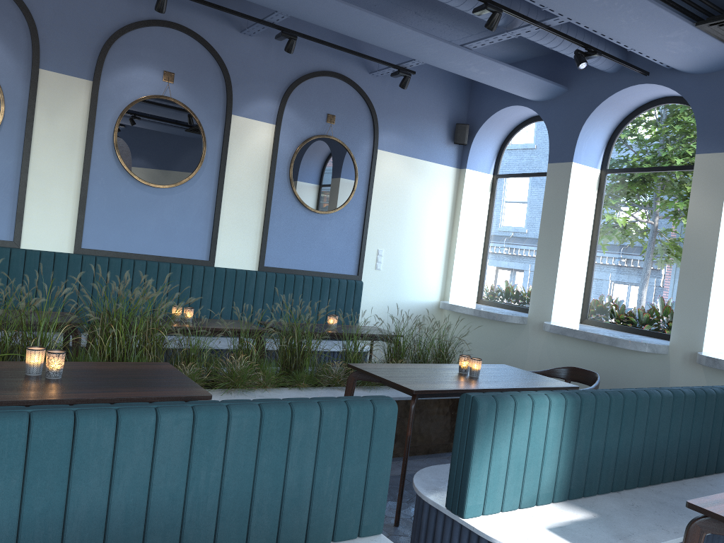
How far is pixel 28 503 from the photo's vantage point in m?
1.64

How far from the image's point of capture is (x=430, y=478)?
298 centimetres

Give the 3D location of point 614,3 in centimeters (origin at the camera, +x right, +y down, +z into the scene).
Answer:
(175, -186, 435)

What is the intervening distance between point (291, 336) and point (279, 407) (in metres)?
2.48

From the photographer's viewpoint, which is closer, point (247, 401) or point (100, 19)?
point (247, 401)

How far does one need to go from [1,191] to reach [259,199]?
91.4 inches

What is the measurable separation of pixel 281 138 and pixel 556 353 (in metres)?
3.64

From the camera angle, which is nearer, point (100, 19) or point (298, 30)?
point (100, 19)

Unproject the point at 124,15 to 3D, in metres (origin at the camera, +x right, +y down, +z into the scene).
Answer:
(-2.13, -2.29, 5.62)

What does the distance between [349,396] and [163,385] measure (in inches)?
41.8

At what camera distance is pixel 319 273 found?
695 centimetres

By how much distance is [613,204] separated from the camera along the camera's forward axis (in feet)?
21.8

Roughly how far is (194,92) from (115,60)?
2.43 ft

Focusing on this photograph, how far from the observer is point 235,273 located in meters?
6.34

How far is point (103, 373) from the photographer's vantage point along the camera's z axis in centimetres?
297

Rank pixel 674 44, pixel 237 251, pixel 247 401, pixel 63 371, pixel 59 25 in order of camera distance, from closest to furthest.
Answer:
pixel 247 401, pixel 63 371, pixel 674 44, pixel 59 25, pixel 237 251

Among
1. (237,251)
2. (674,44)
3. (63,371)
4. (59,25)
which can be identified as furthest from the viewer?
(237,251)

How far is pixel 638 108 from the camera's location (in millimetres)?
6479

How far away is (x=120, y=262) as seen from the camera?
5727 mm

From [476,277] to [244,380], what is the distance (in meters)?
4.69

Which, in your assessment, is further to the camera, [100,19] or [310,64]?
[310,64]

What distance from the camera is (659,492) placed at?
10.5 ft

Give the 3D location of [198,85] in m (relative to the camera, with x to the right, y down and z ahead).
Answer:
(-1.58, -1.79, 6.04)
